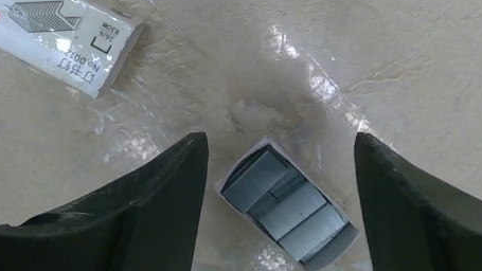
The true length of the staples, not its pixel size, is 0.058 m.
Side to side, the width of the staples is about 0.029 m.
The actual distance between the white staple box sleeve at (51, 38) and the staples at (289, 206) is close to 0.110 m.
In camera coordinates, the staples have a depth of 0.170 m.
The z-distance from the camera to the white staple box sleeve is 0.146 m.
